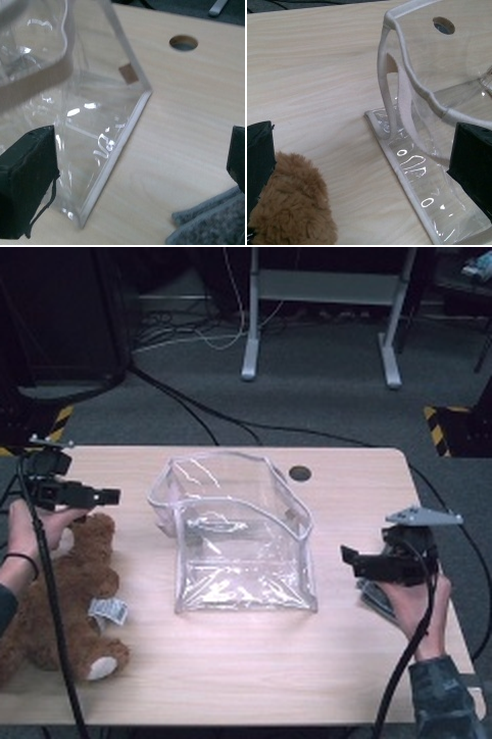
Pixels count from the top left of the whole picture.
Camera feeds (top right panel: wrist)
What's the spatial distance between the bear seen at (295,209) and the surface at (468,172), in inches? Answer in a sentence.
The vector from the bear seen at (295,209) to the surface at (468,172) has a length of 4.9 inches.

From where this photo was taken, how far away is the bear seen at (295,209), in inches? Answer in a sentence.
The bear seen at (295,209) appears at a camera distance of 6.3 inches.

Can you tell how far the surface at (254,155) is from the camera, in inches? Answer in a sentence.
The distance from the camera to the surface at (254,155) is 2.9 inches.

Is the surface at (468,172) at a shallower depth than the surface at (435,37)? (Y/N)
Y.

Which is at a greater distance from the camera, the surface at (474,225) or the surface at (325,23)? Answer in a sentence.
Checking the surface at (474,225) against the surface at (325,23), the farther from the camera turns out to be the surface at (325,23).

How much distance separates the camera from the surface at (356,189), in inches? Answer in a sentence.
The surface at (356,189) sits 10.9 inches from the camera.

